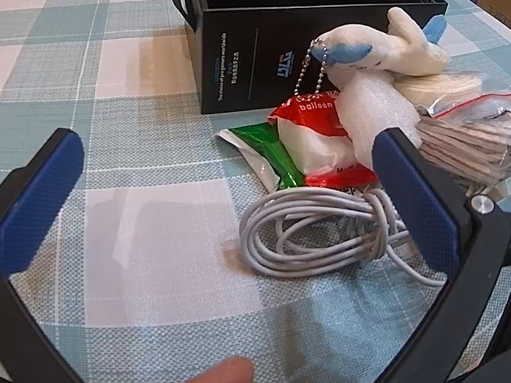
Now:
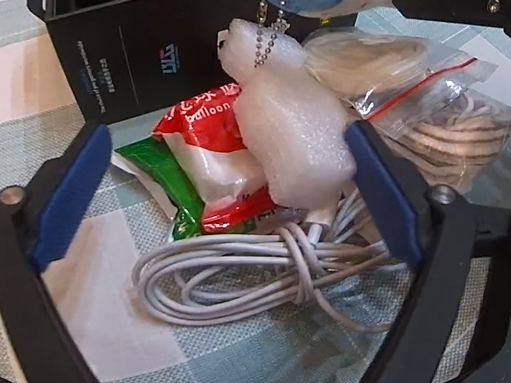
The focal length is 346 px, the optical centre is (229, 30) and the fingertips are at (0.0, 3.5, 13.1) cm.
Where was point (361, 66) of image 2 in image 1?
[431, 85]
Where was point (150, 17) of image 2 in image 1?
[280, 25]
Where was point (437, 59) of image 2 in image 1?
[489, 87]
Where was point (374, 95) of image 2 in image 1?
[439, 103]
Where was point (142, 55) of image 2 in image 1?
[264, 57]
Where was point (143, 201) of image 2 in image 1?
[245, 174]
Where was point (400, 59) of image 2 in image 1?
[461, 83]
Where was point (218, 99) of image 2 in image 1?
[324, 99]
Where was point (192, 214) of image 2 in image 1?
[295, 180]
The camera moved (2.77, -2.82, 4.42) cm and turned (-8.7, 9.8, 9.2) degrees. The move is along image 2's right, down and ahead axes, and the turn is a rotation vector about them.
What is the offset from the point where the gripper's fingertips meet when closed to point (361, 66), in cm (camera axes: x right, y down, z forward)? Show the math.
Match in image 1: (431, 85)
Lens distortion: significant, but it mostly cancels in the depth
Without the rotation = (431, 85) rotated by (8.7, -9.8, -9.2) degrees = (359, 4)
Parallax in y = 4 - 66 = -62 px
Pixels from centre = 4 - 30 = -26 px
Depth = (focal length * move down - pixels from centre * move ahead) / parallax = (346 * (-2.82) - (-26) * 4.42) / (-62) = (-975.72 - (-114.92)) / (-62) = -860.8 / (-62) = 13.9 cm
Right of the camera: about 5.6 cm
Down from the camera: about 1.5 cm
Offset = (right, down, depth) - fingertips = (5.6, 1.5, 13.9) - (0.0, 3.5, 13.1) = (5.6, -2.0, 0.8) cm
Between the fingers? no
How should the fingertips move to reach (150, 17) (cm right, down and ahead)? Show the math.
Match in image 1: (280, 25)
Lens distortion: small
Without the rotation = (280, 25) rotated by (8.7, -9.8, -9.2) degrees = (215, -31)
Parallax in x = 215 - 150 = 65 px
Pixels from centre = 215 - 229 = -14 px
Depth = (focal length * move right - pixels from centre * move ahead) / parallax = (346 * 2.77 - (-14) * 4.42) / 65 = (958.42 - (-61.88)) / 65 = 1020.3 / 65 = 15.7 cm
Right of the camera = (x - centre x) * depth / focal length = (150 - 229) * 15.7 / 346 = -3.6 cm
Down from the camera = (y - centre y) * depth / focal length = (17 - 30) * 15.7 / 346 = -0.6 cm
Offset = (right, down, depth) - fingertips = (-3.6, -0.6, 15.7) - (0.0, 3.5, 13.1) = (-3.6, -4.1, 2.6) cm
Between the fingers? no
